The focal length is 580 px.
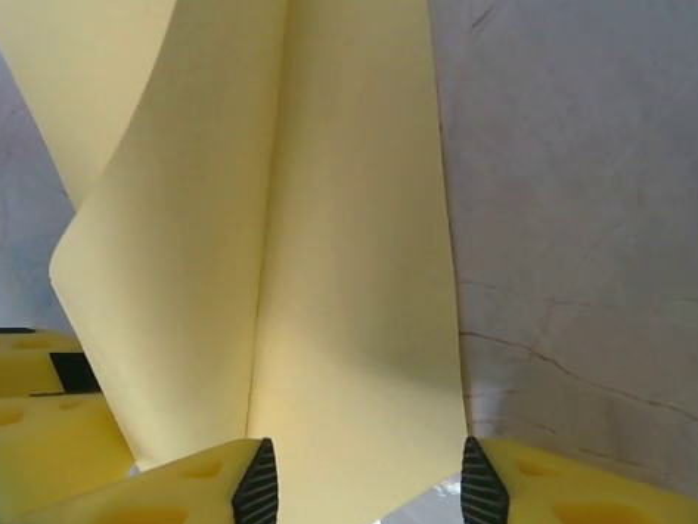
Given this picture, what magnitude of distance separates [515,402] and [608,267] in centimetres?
2.8

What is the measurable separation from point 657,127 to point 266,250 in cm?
7.2

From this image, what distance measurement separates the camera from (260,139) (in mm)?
99

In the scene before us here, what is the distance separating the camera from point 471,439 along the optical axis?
0.292 ft

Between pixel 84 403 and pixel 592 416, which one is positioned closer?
pixel 592 416

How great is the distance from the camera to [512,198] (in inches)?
3.00

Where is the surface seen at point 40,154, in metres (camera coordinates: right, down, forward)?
(-0.083, -0.029, 0.157)

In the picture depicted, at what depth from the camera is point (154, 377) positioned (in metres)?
0.121

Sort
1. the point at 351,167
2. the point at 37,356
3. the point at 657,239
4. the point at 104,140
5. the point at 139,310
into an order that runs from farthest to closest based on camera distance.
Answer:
the point at 37,356, the point at 104,140, the point at 139,310, the point at 351,167, the point at 657,239

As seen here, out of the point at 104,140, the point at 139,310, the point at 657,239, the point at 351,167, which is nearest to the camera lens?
the point at 657,239

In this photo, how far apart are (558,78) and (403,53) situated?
2.2 centimetres

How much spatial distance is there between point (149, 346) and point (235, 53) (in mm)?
61

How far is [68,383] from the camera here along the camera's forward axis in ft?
0.539

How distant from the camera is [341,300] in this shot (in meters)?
0.105

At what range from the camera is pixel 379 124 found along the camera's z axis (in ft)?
0.278

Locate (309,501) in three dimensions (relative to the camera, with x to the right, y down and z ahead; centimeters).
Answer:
(-0.9, 5.7, 14.0)

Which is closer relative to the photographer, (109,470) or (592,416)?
(592,416)

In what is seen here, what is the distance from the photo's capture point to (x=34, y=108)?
149 millimetres

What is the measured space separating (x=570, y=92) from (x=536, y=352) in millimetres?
37

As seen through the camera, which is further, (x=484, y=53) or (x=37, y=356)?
(x=37, y=356)

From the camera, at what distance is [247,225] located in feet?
0.353

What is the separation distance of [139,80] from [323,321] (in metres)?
0.061

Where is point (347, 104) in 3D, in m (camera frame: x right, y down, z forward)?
(0.000, -0.024, 0.087)
